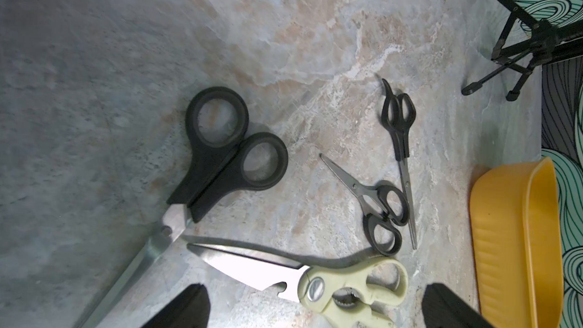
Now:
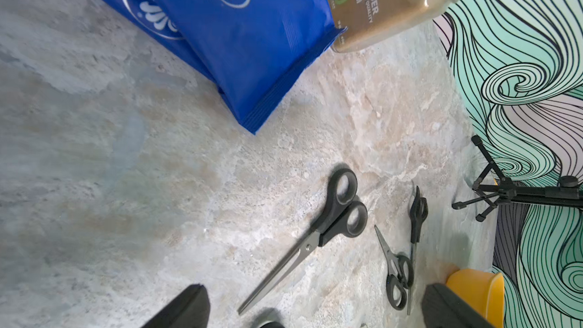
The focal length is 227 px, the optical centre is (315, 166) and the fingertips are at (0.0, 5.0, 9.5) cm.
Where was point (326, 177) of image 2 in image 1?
[176, 113]
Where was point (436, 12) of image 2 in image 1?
out of view
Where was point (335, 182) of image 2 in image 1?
[192, 115]
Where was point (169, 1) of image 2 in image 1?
out of view
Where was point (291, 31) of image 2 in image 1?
out of view
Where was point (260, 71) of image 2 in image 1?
out of view
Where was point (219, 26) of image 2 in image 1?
out of view
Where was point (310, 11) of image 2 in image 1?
out of view
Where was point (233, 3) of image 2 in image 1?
out of view
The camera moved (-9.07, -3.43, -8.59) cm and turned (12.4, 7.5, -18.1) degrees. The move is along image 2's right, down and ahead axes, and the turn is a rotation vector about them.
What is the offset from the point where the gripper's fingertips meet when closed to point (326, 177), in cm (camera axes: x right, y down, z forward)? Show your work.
In image 1: (176, 113)
Lens distortion: small
Without the rotation = (176, 113) rotated by (-12.4, -7.5, 18.1) degrees = (157, 114)
Parallax in x = 157 − 326 = -169 px
Pixels from centre = 157 − 315 = -158 px
Depth = (focal length × move right − pixels from centre × move ahead) ÷ parallax = (227 × (-9.07) − (-158) × (-8.59)) ÷ (-169) = (-2058.89 − 1357.22) ÷ (-169) = -3416.11 ÷ (-169) = 20.2 cm
Right of the camera = (x − centre x) × depth ÷ focal length = (326 − 315) × 20.2 ÷ 227 = 1.0 cm
Down from the camera = (y − centre y) × depth ÷ focal length = (177 − 166) × 20.2 ÷ 227 = 1.0 cm
From the fingertips = (right, down, depth) − fingertips = (1.0, 1.0, 20.2) − (0.0, 5.0, 9.5) = (1.0, -4.0, 10.7) cm
Between the fingers? no
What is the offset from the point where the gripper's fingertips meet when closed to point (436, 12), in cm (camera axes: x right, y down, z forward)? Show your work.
In image 1: out of view, so can't triangulate
Estimated depth ≈ 15.5 cm
Right of the camera ≈ 8.2 cm
Down from the camera ≈ -9.9 cm
From the fingertips = (right, down, depth) − fingertips = (8.2, -9.9, 15.5) − (0.0, 5.0, 9.5) = (8.2, -14.9, 6.0) cm
Between the fingers? no
